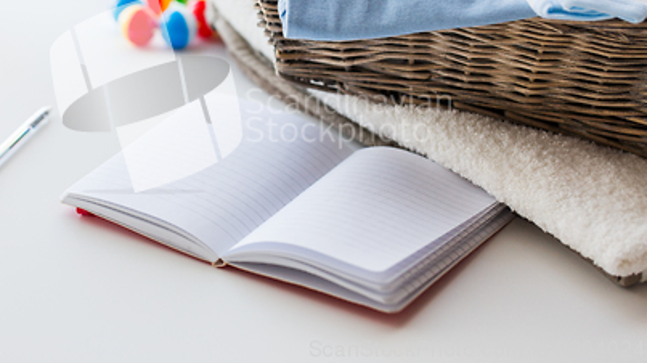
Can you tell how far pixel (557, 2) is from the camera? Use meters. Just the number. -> 0.623
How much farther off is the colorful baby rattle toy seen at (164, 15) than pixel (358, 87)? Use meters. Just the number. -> 0.148
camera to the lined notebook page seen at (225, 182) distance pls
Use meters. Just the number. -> 0.696
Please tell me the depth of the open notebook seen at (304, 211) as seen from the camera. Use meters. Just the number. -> 0.654
